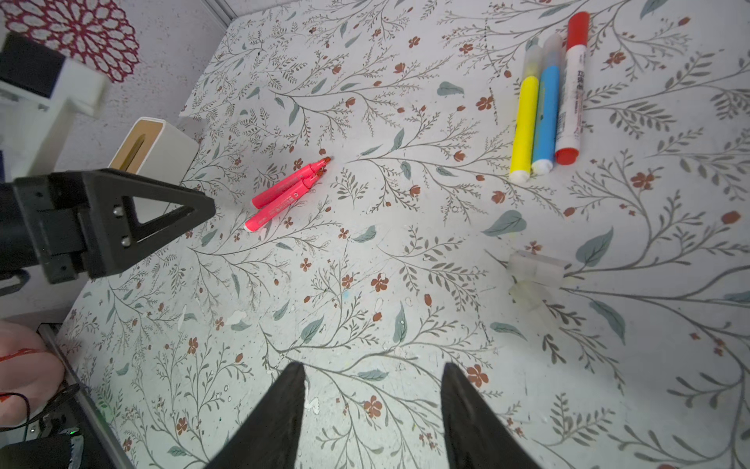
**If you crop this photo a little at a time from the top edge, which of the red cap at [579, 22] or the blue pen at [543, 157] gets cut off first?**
the red cap

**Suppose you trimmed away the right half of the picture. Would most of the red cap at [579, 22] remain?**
no

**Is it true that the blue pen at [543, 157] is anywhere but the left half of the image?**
yes

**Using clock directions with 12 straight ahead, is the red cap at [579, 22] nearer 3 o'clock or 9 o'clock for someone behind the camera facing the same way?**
3 o'clock

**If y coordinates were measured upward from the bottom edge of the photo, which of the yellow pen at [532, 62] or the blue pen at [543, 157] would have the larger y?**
the yellow pen

